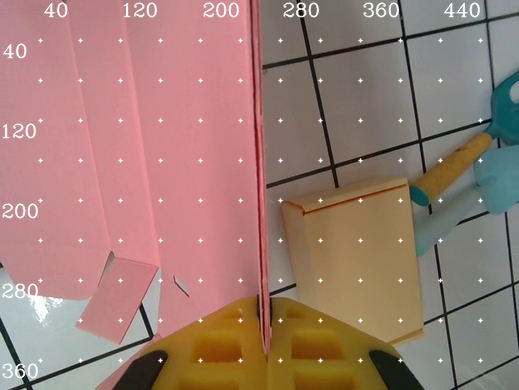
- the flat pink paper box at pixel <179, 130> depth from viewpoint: 6 inches.
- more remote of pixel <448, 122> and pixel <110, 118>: Pixel <448, 122>.
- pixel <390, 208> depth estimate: 11 inches.
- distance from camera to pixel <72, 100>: 7 inches.
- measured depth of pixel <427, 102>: 13 inches.
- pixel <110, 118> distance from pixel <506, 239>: 17 inches.
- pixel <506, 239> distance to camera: 15 inches.
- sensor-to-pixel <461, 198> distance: 13 inches.
